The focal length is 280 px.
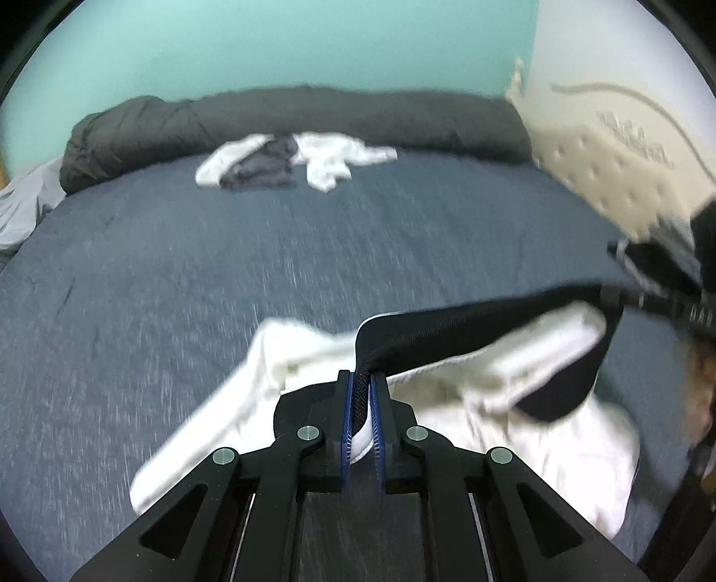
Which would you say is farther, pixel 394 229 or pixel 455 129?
pixel 455 129

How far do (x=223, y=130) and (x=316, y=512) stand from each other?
85.7 centimetres

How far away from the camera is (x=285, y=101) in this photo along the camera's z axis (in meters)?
0.66

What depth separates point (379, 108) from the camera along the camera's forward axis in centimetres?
74.7

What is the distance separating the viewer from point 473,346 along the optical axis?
14.2 centimetres

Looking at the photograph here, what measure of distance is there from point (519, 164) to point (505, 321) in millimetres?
1175

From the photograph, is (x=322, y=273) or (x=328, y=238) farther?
(x=328, y=238)

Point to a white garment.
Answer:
(560, 447)

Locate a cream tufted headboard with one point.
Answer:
[604,170]

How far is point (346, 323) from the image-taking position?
0.29 m

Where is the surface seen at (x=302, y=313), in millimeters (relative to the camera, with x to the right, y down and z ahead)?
(-60, 10, 290)

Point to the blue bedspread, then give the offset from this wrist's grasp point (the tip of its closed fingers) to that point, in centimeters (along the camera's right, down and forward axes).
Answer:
(223, 268), offset (-17.3, -8.0, 19.3)

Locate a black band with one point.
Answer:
(470, 327)

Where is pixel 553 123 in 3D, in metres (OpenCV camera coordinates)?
(0.884, -0.819, 0.810)

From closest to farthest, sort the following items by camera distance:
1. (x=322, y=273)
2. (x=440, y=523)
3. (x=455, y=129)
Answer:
1. (x=440, y=523)
2. (x=322, y=273)
3. (x=455, y=129)

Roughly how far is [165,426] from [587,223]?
1.12 m

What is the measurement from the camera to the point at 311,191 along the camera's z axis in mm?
509

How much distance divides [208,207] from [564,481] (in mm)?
640

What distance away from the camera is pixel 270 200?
466mm

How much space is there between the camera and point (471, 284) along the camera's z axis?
0.37 metres

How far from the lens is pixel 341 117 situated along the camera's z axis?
0.71 m
